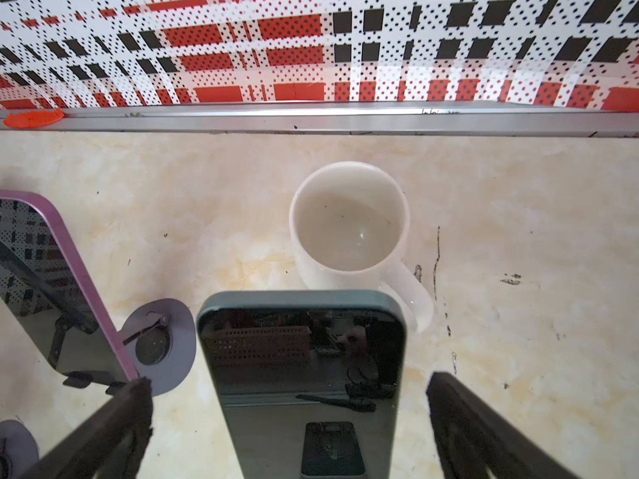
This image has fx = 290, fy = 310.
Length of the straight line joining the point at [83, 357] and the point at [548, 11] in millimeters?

458 millimeters

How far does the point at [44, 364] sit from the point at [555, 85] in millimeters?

595 millimeters

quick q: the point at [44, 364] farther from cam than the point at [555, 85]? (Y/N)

N

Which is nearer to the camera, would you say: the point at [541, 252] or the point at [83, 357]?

The point at [83, 357]

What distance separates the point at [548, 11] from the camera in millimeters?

271 millimeters

